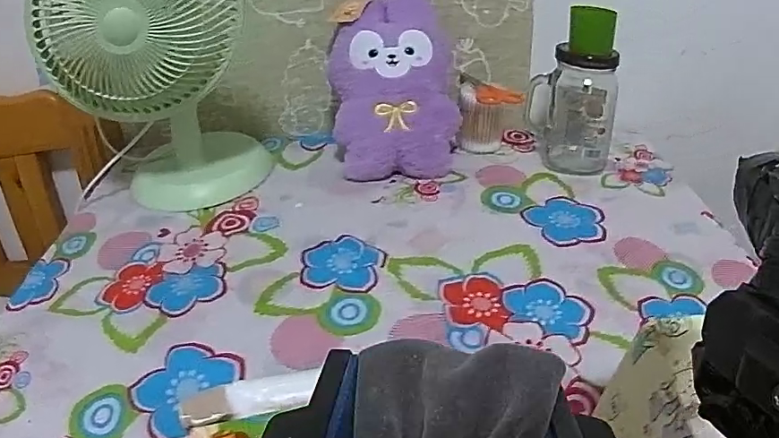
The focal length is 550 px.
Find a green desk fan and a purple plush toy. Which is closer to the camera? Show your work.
Green desk fan: at (142, 55), depth ≈ 41.7 cm
Purple plush toy: at (395, 87), depth ≈ 57.4 cm
Compare the depths: 41.7 < 57.4
Answer: green desk fan
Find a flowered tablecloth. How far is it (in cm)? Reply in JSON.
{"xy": [338, 261], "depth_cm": 47.3}
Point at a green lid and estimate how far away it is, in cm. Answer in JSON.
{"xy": [594, 32], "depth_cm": 54.7}
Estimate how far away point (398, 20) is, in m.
0.60
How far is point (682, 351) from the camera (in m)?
0.26
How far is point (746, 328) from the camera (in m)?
0.10
